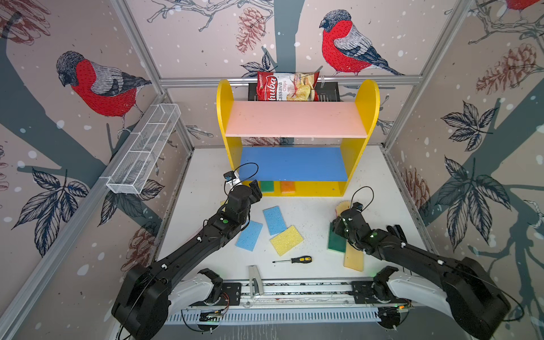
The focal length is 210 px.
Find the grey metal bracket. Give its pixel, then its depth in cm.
(254, 272), 77.7 cm
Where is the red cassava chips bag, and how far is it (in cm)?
(272, 86), 88.4 cm
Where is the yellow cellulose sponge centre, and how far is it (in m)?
(287, 239), 0.870 m
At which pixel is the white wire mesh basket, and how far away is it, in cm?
(133, 172), 72.1 cm
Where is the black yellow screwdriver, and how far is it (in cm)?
(303, 259), 81.0 cm
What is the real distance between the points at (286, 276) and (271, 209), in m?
0.285
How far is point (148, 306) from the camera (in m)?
0.393
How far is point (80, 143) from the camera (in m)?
0.596
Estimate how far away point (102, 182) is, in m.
0.634
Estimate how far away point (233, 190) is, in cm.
61.9
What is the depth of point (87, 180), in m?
0.625
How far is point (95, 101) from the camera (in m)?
0.649
